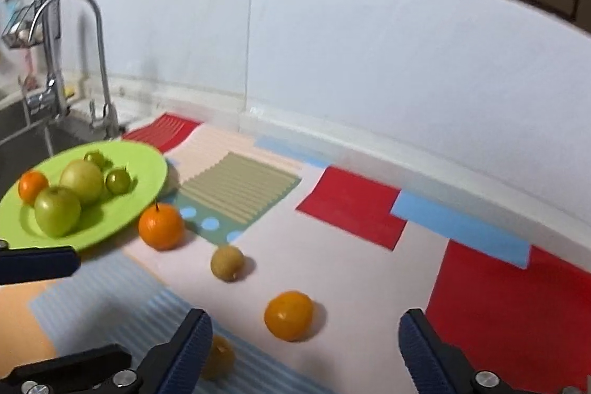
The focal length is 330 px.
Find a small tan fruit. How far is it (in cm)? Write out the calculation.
Location: (228, 260)
Edges: (219, 278), (235, 247)
Span in pixels = √((235 - 219)² + (278 - 247)²) = 35 px
Real span ≈ 2.7 cm
Distance from the camera = focal length × real span / span in pixels = 330 × 2.7 / 35 = 25.5 cm
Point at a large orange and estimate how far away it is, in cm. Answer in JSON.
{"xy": [161, 224], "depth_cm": 24.8}
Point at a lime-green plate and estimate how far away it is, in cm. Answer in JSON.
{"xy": [103, 219], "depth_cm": 27.6}
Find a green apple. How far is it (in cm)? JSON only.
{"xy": [56, 205], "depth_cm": 22.7}
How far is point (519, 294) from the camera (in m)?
0.248
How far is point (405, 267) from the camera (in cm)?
27.6
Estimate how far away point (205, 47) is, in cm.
39.7
